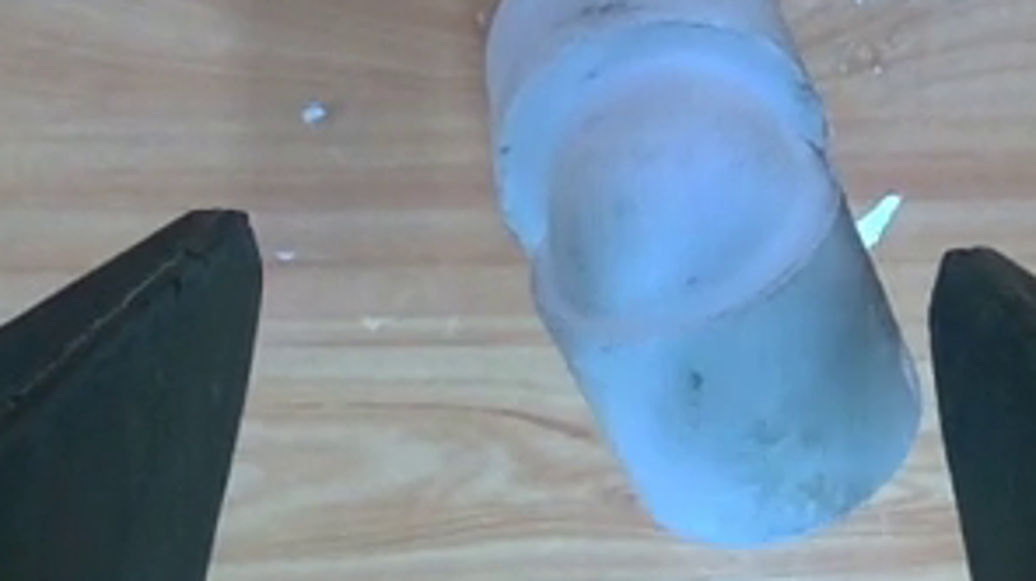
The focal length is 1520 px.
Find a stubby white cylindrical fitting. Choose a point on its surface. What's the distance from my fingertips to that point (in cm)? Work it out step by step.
Where the fingertips would meet: at (590, 270), depth ≈ 14.9 cm
Stubby white cylindrical fitting: at (708, 292), depth ≈ 13.5 cm
Forward = object depth − fingertip depth = 13.5 − 14.9 = -1.4 cm
Right of the fingertips ≈ 1.1 cm
Down from the fingertips ≈ 0.0 cm
Straight-line distance = √(forward² + right² + down²) = √((-1.4)² + 1.1² + 0.0²) = 1.8 cm
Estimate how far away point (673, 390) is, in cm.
13.7
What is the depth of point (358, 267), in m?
0.200
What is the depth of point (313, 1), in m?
0.183
